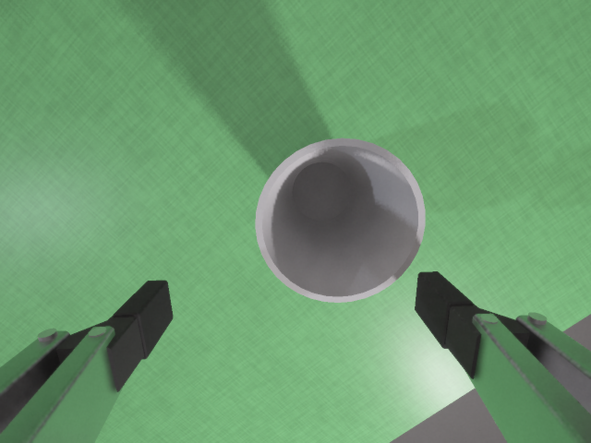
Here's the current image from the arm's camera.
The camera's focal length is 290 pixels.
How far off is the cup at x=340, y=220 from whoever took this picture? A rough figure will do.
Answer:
220mm
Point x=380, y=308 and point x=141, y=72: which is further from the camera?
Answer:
point x=380, y=308
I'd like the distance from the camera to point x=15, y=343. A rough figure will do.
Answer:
267mm
